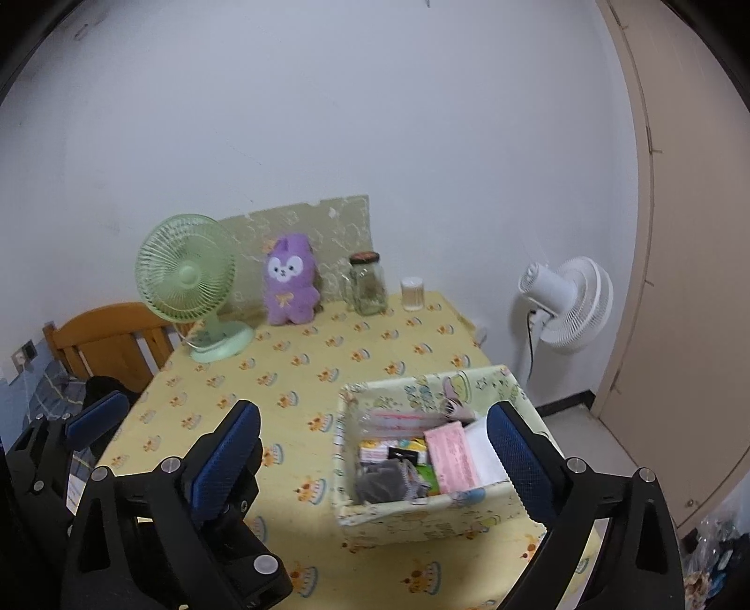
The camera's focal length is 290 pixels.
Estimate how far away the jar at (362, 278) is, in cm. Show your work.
True size ≈ 15.0 cm
Opposite edges: (358, 253), (368, 315)
Size in pixels = √((368 - 358)² + (315 - 253)²) = 63 px
Depth = focal length × true size / size in pixels = 290 × 15.0 / 63 = 69.0 cm
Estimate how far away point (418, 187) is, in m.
0.686
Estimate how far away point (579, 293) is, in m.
0.627
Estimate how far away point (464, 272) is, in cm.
80.0
